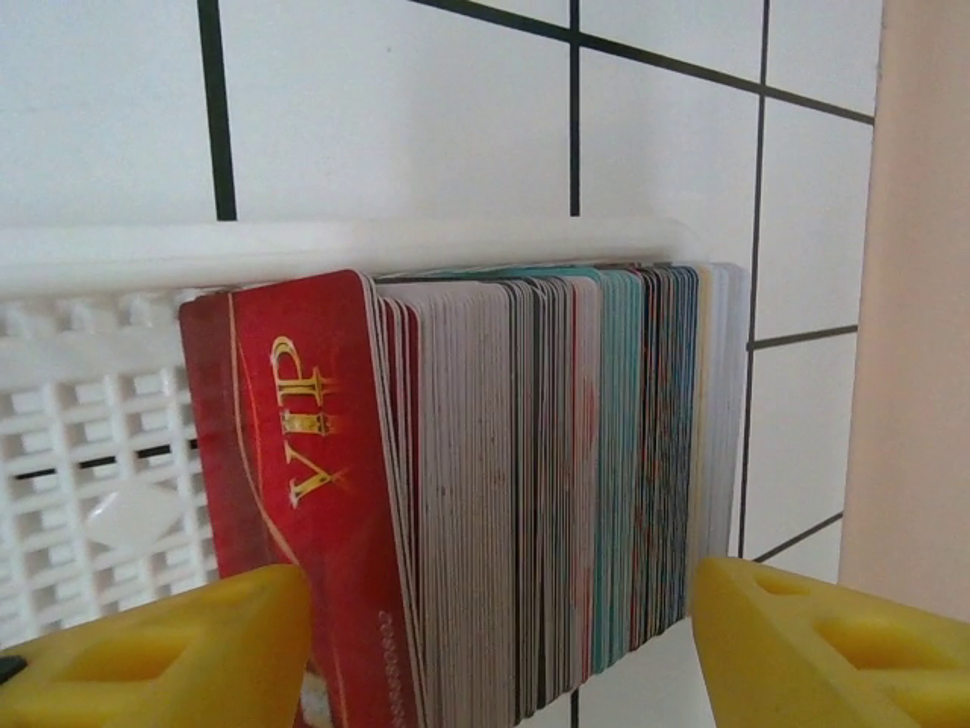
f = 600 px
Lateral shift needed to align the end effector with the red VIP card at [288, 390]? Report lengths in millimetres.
Left by 33 mm
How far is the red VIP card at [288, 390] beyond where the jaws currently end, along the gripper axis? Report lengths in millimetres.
15 mm
